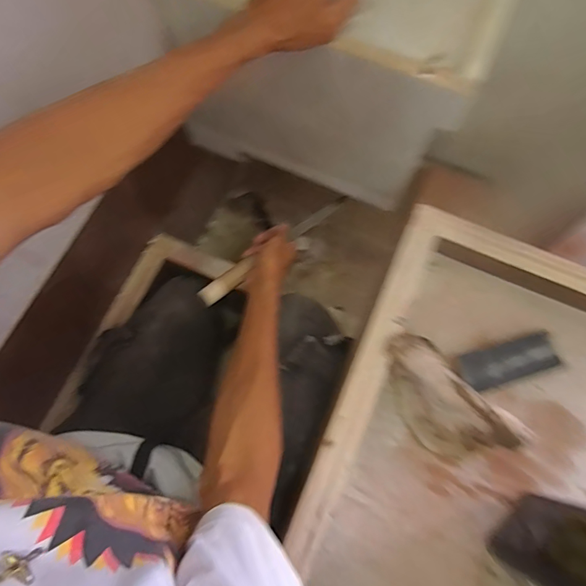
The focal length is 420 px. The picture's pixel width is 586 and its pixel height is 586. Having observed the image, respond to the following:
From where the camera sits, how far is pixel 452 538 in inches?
18.06

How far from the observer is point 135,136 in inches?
13.59

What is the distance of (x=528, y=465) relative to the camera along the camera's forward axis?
1.588ft

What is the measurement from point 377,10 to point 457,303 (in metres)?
0.362

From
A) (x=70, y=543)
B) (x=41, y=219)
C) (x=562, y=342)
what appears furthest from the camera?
(x=562, y=342)

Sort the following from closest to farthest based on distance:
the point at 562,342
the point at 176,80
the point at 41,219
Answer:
the point at 41,219
the point at 176,80
the point at 562,342

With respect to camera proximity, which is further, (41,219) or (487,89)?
(487,89)

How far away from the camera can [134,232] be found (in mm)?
721

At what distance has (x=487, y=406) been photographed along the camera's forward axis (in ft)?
1.481

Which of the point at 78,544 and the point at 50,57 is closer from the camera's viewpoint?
the point at 78,544

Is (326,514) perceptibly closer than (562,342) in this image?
Yes

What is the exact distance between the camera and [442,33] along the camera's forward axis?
475 millimetres

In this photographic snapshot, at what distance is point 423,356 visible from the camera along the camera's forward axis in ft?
1.546

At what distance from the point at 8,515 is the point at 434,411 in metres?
0.400

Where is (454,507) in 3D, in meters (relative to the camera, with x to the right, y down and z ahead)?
(0.180, 0.239, 0.468)

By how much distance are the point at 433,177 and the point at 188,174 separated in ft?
2.126

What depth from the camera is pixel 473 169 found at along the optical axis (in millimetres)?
1031

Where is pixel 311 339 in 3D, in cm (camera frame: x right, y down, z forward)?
(2.4, 6.2, 55.8)

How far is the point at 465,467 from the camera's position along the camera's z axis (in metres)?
0.484

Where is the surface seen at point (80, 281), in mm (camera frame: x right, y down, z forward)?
(-319, -17, 630)

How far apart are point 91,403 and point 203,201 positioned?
1.308 feet

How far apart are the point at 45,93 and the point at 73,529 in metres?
0.319

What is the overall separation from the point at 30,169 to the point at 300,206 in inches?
27.35
